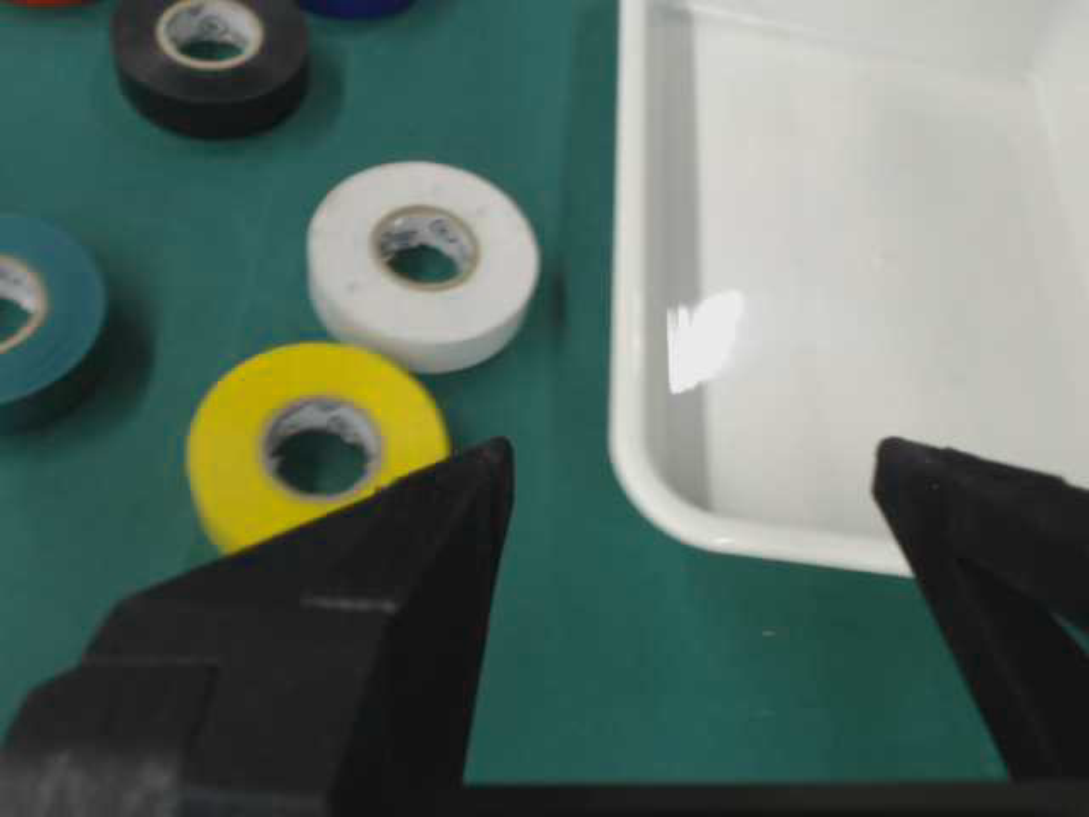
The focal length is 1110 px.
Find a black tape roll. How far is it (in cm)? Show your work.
Position in the image: (206, 94)
Endpoints: (118, 68), (307, 68)
Span in pixels = 307 − 118 = 189 px
Real span ≈ 6.5 cm
Distance from the camera = focal length × real span / span in pixels = 1110 × 6.5 / 189 = 38.2 cm
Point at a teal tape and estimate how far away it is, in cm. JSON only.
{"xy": [51, 276], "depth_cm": 33.9}
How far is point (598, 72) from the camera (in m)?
0.45
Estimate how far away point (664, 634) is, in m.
0.34
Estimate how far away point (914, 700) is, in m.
0.34
